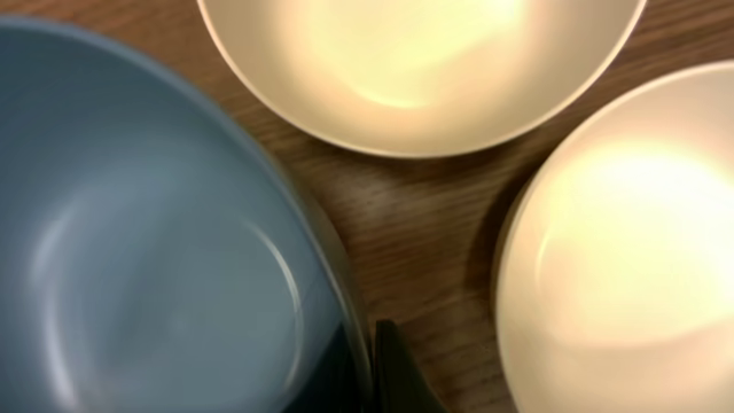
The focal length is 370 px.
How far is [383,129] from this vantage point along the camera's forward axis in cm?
18.5

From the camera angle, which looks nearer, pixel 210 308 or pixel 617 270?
pixel 210 308

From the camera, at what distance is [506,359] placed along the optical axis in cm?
12.9

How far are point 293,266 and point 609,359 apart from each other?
0.16 metres

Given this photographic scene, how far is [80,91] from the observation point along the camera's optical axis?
13.0 centimetres

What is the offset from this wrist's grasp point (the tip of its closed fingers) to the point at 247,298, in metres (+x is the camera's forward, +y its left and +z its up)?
(0.048, 0.045, -0.001)

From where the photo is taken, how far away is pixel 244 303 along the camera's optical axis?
0.469 feet

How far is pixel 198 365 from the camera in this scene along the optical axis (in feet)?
0.47

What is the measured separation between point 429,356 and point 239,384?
0.314 ft

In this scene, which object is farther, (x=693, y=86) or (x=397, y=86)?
(x=397, y=86)

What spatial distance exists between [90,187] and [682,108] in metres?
0.23

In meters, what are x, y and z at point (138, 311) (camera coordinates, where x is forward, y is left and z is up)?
(0.147, 0.090, -0.042)

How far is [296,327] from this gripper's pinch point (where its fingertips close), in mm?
52

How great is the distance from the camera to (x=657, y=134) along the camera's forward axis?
165 mm

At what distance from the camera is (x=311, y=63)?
0.650 feet

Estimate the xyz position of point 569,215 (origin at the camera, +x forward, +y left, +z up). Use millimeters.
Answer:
(187, -104, -5)

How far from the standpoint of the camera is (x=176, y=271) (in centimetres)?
14.5

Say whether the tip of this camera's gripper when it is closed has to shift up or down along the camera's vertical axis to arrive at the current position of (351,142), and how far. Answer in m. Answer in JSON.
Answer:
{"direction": "up", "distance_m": 0.058}

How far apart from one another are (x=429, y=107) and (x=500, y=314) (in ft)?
0.36

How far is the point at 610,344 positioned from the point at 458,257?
87 mm

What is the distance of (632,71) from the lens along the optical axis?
0.19m

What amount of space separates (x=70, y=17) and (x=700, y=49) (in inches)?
13.30

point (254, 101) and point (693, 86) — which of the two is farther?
point (254, 101)

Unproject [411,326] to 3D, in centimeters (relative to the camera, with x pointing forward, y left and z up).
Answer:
(19.2, -2.5, -6.3)

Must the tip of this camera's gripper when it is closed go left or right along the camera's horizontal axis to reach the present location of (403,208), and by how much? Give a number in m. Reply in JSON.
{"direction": "right", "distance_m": 0.021}
